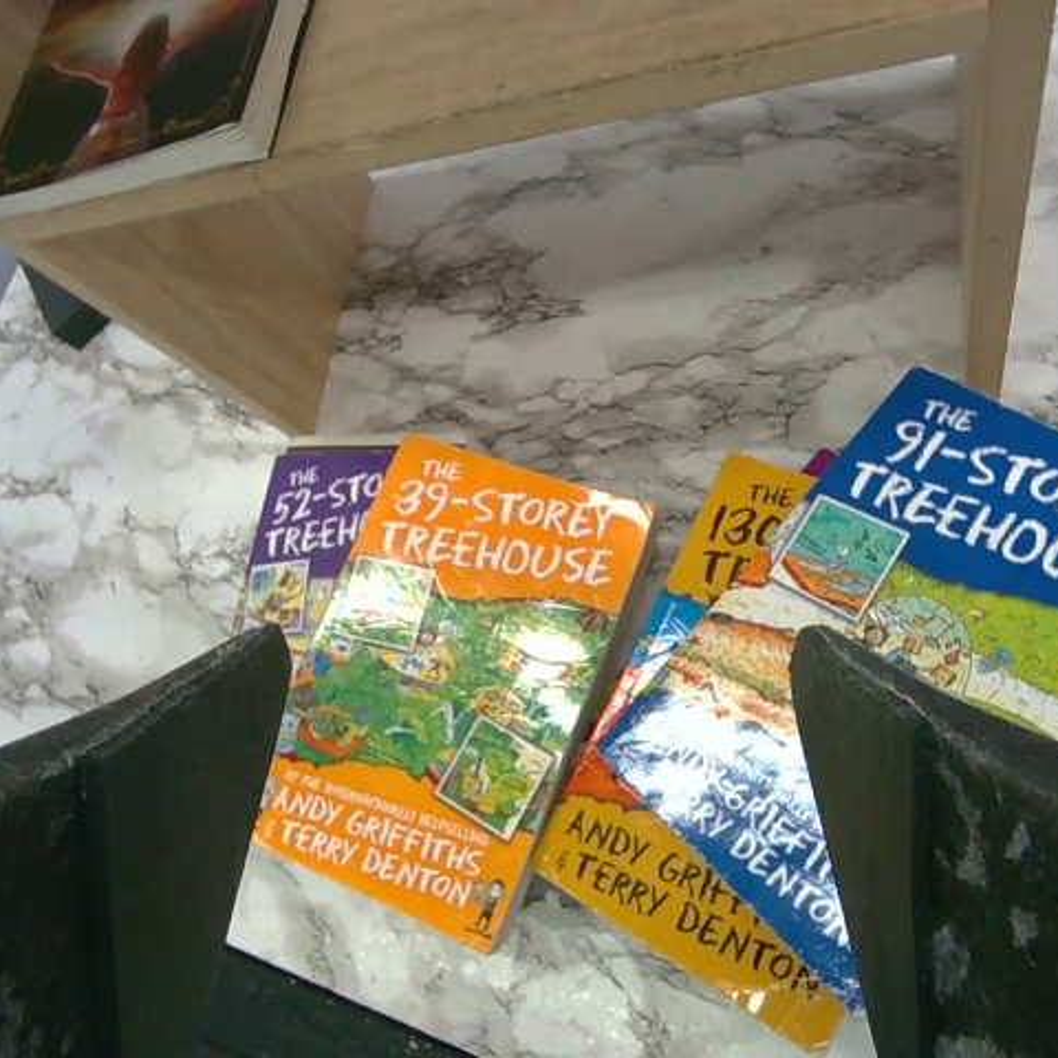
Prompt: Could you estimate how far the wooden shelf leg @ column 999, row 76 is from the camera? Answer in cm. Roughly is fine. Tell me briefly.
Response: Roughly 23 centimeters from the viewpoint.

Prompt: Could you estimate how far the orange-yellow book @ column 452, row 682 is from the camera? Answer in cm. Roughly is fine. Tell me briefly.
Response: Roughly 38 centimeters from the viewpoint.

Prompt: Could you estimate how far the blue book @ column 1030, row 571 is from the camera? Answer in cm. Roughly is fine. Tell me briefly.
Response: Roughly 29 centimeters from the viewpoint.

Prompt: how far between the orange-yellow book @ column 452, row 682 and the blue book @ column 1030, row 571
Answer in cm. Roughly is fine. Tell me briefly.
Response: Roughly 23 centimeters in a straight line.

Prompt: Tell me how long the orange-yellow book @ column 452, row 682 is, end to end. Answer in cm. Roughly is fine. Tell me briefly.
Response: Estimated 19 centimeters.

